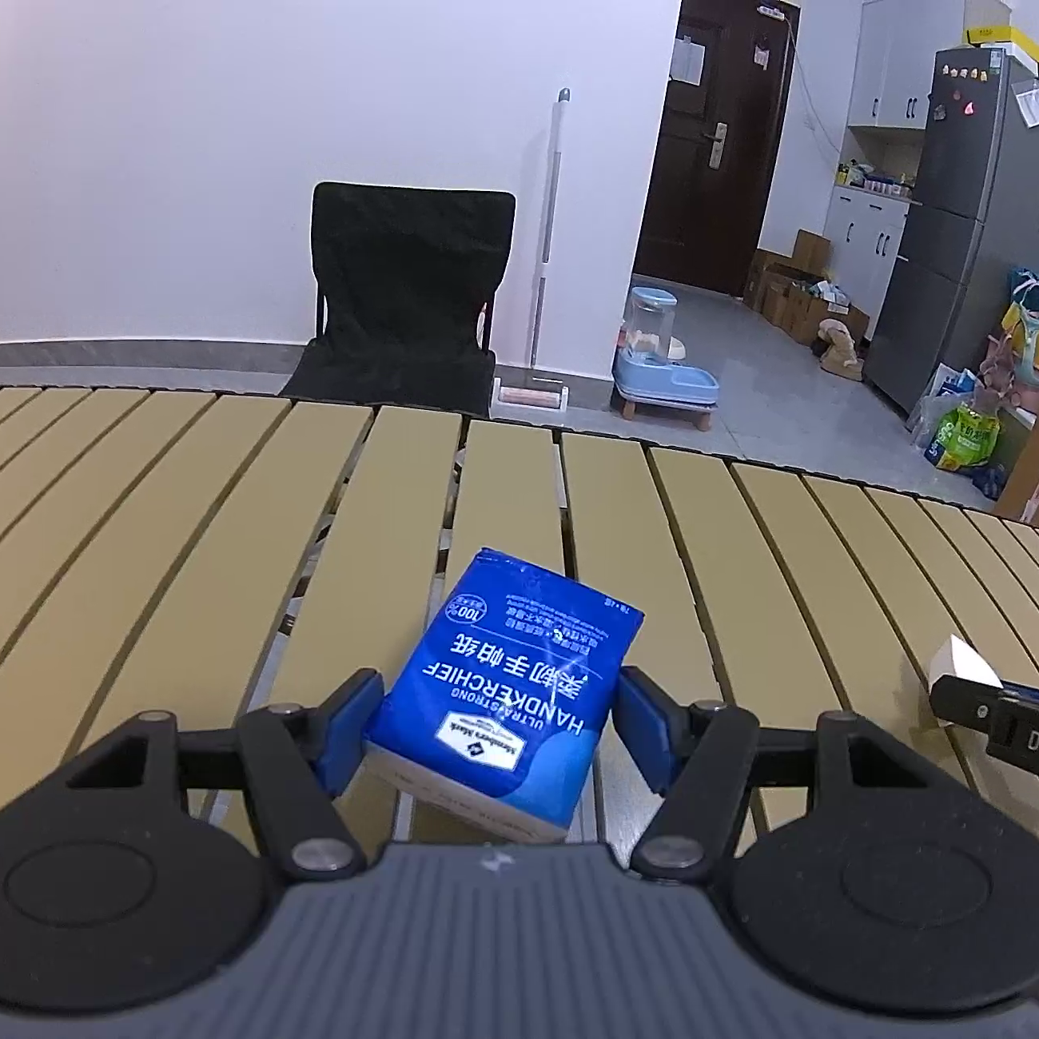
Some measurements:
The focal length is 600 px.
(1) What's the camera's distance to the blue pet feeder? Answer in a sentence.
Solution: The camera is separated from the blue pet feeder by 5.2 feet.
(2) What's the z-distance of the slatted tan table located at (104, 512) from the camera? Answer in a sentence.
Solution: In camera coordinates, the slatted tan table has a depth of 0.9 feet.
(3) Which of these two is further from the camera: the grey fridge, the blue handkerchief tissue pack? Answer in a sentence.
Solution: Of the grey fridge and the blue handkerchief tissue pack, the more remote from the camera is the grey fridge.
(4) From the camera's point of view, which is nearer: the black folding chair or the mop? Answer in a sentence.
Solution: When the black folding chair and the mop are compared by distance to the camera, the closer is the black folding chair.
